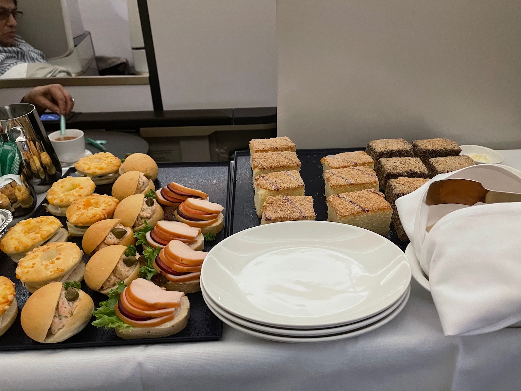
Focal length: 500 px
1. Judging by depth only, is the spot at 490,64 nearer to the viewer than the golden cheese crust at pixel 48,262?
nope
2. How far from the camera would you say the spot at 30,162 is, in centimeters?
The spot at 30,162 lies at roughly 66.7 centimeters from the camera.
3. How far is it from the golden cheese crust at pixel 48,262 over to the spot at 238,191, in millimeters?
As the crow flies, the golden cheese crust at pixel 48,262 to the spot at 238,191 is 272 millimeters.
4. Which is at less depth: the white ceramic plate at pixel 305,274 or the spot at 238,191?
Of the white ceramic plate at pixel 305,274 and the spot at 238,191, the one in front from the camera's view is the white ceramic plate at pixel 305,274.
